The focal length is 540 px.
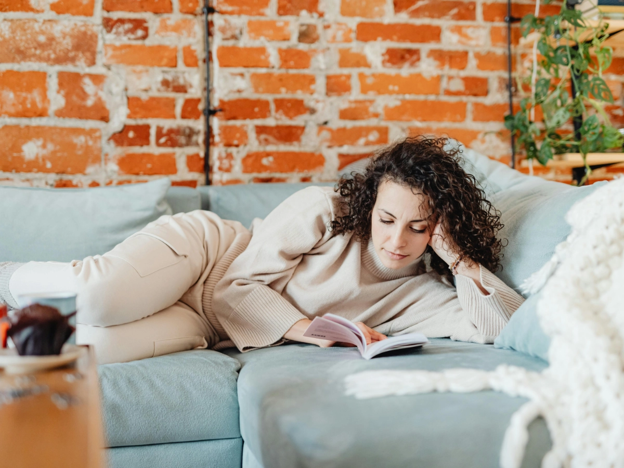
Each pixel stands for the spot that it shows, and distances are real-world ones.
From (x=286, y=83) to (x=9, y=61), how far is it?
37.3 inches

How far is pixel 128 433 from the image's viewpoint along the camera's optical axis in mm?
1040

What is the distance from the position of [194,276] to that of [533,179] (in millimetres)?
1019

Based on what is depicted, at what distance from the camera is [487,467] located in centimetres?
70

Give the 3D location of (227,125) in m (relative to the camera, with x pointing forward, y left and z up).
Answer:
(1.97, 0.31, 0.40)

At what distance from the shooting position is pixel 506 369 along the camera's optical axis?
2.76 feet

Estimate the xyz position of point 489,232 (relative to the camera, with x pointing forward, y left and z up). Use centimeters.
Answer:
(133, -44, 0)

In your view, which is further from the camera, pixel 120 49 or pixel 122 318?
pixel 120 49

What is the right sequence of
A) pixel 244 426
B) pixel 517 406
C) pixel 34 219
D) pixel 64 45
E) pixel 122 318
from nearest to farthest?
pixel 517 406 < pixel 244 426 < pixel 122 318 < pixel 34 219 < pixel 64 45

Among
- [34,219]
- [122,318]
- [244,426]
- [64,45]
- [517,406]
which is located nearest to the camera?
[517,406]

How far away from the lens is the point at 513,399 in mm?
786

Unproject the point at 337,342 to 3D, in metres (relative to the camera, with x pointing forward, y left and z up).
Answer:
(1.30, -0.06, -0.26)

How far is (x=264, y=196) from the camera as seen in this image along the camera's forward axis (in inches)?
70.2

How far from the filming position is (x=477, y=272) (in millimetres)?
1359

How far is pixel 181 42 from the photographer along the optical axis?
6.33ft

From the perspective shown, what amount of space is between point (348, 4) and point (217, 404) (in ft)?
5.13

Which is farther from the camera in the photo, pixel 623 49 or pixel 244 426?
pixel 623 49

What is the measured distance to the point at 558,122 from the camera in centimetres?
199

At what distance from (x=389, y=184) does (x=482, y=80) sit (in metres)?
1.00

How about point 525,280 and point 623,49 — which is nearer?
point 525,280

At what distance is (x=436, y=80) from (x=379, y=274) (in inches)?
38.4

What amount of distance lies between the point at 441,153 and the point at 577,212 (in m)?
0.46

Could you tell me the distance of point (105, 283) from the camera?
1.22 meters
